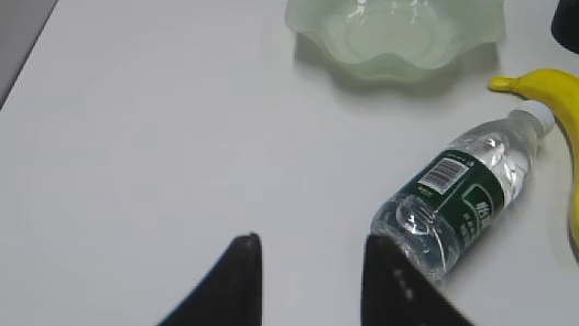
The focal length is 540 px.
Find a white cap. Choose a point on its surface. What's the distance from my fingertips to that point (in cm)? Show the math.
Where the fingertips would meet: at (311, 287), depth ≈ 12.0 cm
White cap: at (536, 109), depth ≈ 45.1 cm
Ahead = object depth - fingertip depth = 45.1 - 12.0 = 33.1 cm
Right of the fingertips ≈ 19.4 cm
Down from the fingertips ≈ -5.0 cm
Total distance = √(ahead² + right² + down²) = √(33.1² + 19.4² + (-5.0)²) = 38.7 cm
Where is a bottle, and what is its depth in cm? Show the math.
Pixel: (438, 214)
Edges: (440, 153), (501, 208)
Size in pixels = √((501 - 440)² + (208 - 153)²) = 82 px
Physical size ≈ 5.5 cm
Depth = focal length × physical size / size in pixels = 540 × 5.5 / 82 = 36.2 cm
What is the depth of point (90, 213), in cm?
43.3
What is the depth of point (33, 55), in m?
0.574
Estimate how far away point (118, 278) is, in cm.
39.3
